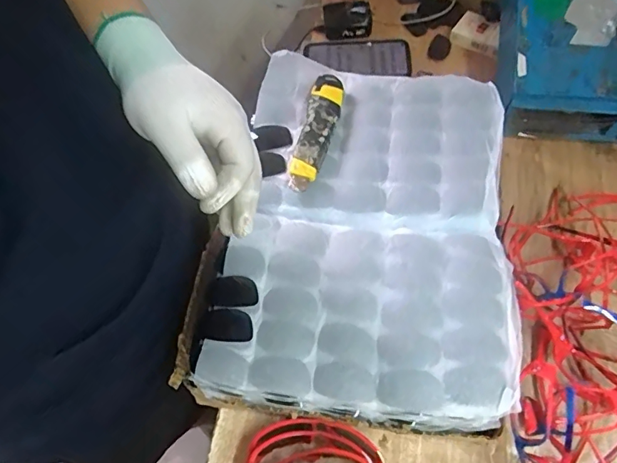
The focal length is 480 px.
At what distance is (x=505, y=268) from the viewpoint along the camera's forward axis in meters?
0.461

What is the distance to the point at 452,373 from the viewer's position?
41.4 cm

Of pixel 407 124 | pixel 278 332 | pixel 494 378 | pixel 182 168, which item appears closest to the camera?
pixel 182 168

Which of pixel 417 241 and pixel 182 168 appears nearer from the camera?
pixel 182 168

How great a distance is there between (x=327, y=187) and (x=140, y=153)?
232mm

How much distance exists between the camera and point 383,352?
43.0cm

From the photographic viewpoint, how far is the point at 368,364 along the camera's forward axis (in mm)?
427

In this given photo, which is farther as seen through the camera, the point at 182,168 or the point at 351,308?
the point at 351,308

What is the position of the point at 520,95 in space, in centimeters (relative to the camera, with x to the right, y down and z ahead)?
(26.6, -17.1, 60.0)

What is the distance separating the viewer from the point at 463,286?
45.1 centimetres

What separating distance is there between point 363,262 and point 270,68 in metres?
0.254

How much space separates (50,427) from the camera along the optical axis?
439 mm

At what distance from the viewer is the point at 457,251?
47.6 cm

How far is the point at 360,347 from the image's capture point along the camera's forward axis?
436mm

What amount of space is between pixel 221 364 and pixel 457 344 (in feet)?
0.697

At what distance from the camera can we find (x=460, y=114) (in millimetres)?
533

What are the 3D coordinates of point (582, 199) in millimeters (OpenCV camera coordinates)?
(342, -39, 598)

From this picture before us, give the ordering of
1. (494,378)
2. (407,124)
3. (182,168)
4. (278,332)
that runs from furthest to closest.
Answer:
(407,124)
(278,332)
(494,378)
(182,168)

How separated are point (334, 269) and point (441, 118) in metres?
0.218

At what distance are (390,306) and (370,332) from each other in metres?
0.031

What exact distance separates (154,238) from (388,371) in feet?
0.753

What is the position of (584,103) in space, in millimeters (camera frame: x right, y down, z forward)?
(335, -155, 580)
